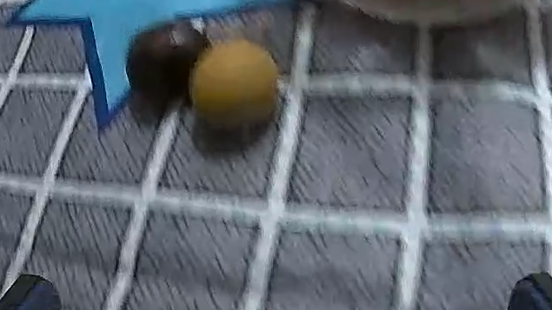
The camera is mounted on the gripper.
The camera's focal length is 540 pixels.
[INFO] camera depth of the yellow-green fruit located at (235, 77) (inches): 5.9
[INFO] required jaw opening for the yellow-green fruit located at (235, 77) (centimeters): 2.5
